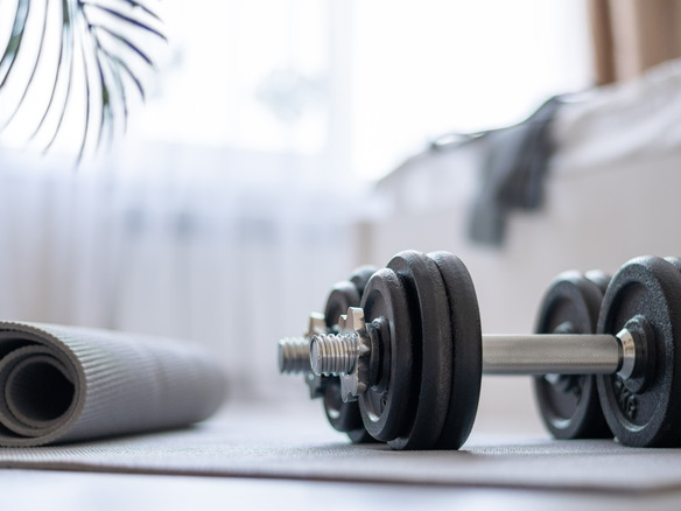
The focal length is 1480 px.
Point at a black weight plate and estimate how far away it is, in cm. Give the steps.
Pixel: (427, 349)
Edges: (422, 253), (429, 447)
Apparent size = sqrt((429 - 422)**2 + (447 - 253)**2) = 194 px
True size ~ 15.5 cm
Distance = focal length * true size / apparent size = 1480 * 15.5 / 194 = 118.2 cm
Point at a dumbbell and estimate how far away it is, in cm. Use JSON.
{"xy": [450, 352], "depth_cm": 118.3}
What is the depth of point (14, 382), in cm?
135.4
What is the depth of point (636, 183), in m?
2.024
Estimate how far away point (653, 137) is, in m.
1.989
